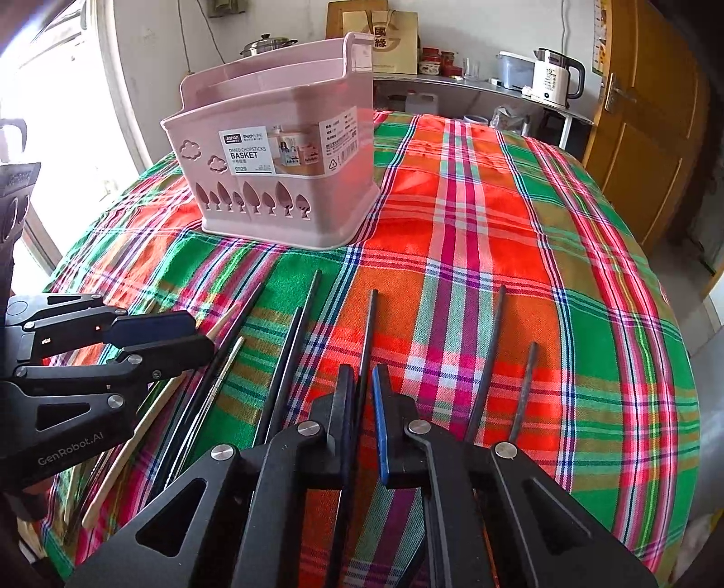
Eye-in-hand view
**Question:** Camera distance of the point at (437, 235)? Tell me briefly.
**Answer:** Maybe 18.4cm.

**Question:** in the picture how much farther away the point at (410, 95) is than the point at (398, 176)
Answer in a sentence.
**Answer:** Depth difference is 79.4cm.

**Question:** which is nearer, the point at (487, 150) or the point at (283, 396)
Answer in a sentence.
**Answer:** The nearer one is the point at (283, 396).

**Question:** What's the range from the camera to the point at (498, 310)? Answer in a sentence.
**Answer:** It's roughly 14.3cm from the lens.

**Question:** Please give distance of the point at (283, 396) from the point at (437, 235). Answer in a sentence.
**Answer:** I'd say 14.2cm.

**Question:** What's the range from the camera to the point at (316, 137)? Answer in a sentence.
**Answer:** The point at (316, 137) sits about 12.6cm away.

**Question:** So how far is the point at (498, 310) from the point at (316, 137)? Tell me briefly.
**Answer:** Best guess: 13.7cm.

